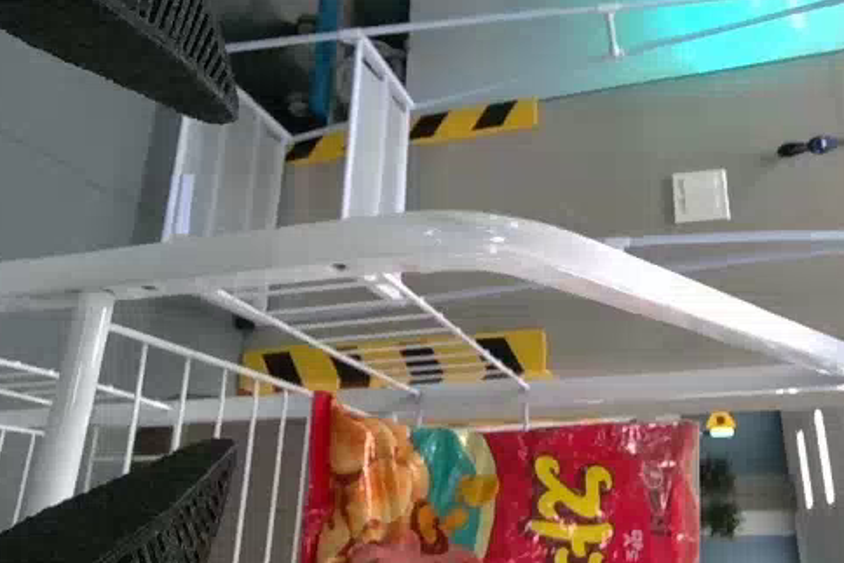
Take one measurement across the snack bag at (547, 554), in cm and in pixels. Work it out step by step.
Actual size ≈ 21.1 cm
Edge pixels: (302, 548), (696, 559)
Apparent size = √((696 - 302)² + (559 - 548)²) = 394 px
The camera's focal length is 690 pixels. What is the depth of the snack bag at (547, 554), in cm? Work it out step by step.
Depth = focal length · actual size / apparent size = 690 · 21.1 / 394 = 37.0 cm
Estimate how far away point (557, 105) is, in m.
1.730
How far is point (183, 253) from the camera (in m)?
0.233
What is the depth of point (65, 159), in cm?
132.0
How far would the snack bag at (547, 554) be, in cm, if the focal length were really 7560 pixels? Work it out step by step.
Depth = focal length · actual size / apparent size = 7560 · 21.1 / 394 = 404.9 cm
